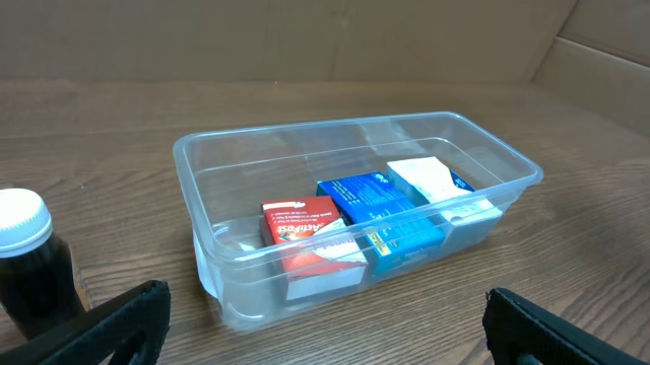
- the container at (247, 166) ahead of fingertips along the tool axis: 202mm
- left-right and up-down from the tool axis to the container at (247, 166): 71mm left; 44mm down
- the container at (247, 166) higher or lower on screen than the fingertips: higher
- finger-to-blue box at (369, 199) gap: 243mm
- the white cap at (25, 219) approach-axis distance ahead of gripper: 61mm
